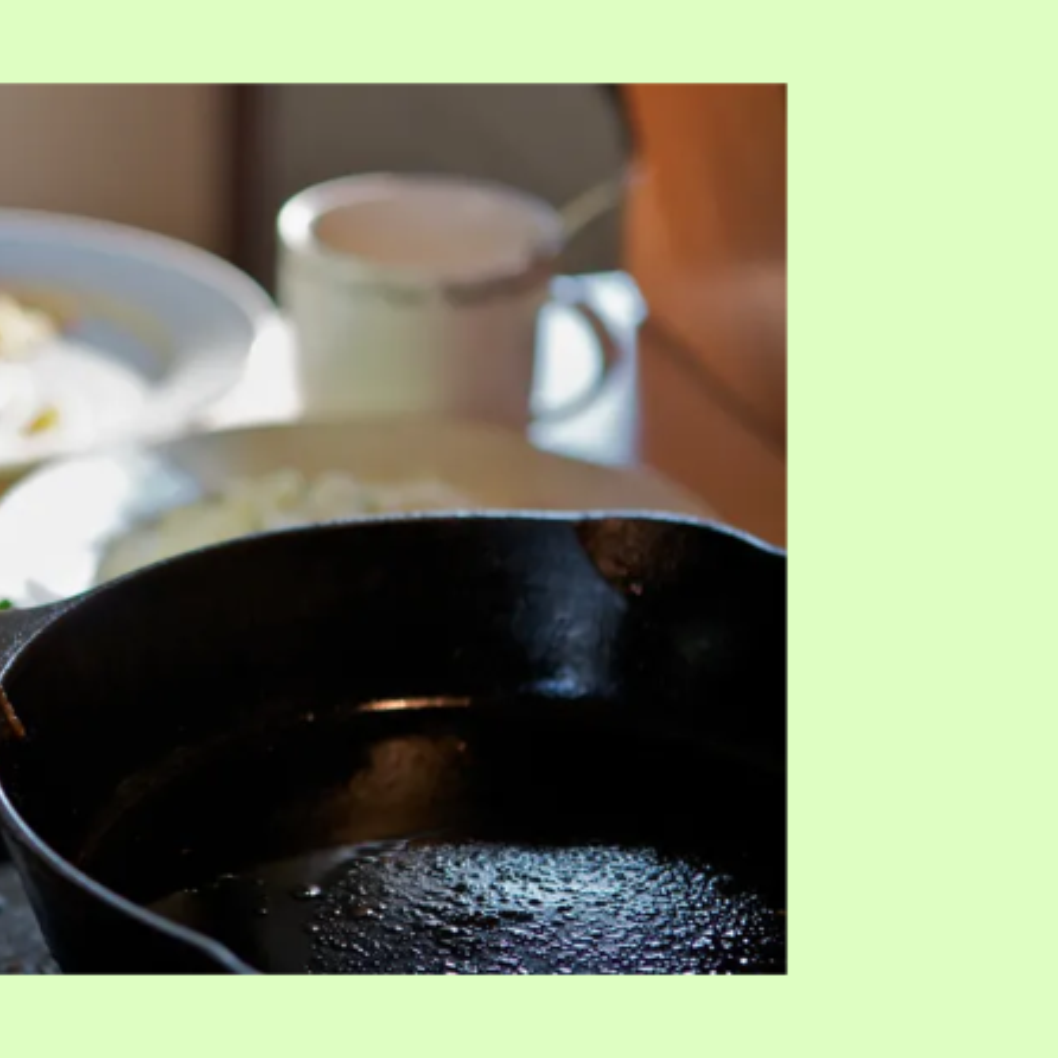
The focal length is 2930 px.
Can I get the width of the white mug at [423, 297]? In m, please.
0.088 m
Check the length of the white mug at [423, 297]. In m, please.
0.128 m
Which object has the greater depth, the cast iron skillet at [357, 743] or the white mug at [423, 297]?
the white mug
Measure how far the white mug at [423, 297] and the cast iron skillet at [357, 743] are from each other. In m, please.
0.305 m
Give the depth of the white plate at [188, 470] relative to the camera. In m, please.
1.014 m
